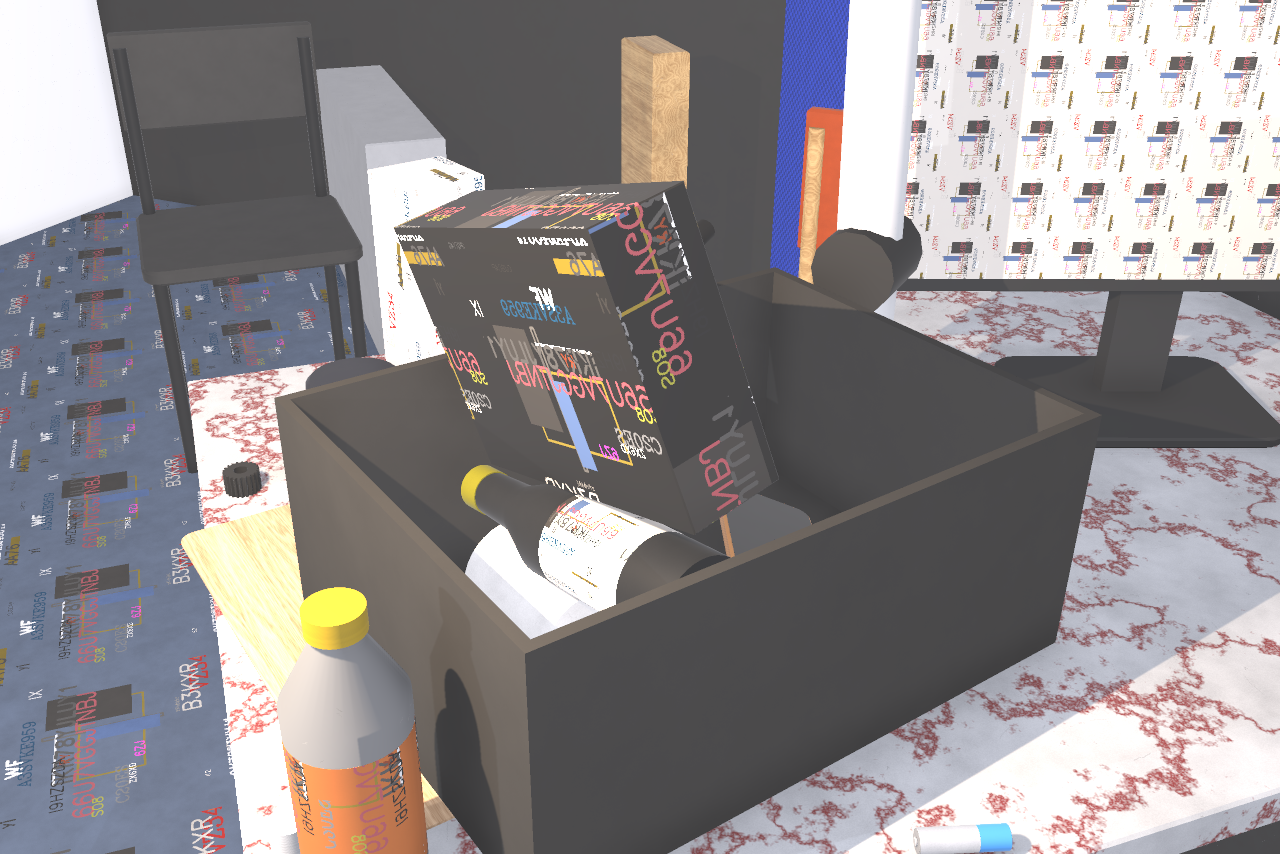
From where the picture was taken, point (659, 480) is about 62.9 centimetres away.
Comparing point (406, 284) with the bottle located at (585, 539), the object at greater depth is point (406, 284).
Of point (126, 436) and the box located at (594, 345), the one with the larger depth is point (126, 436).
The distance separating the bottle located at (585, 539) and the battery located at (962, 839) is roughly 25.7 centimetres.
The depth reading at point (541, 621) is 75.6 centimetres.
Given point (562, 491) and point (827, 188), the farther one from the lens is point (827, 188).
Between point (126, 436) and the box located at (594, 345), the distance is 249.2 centimetres.
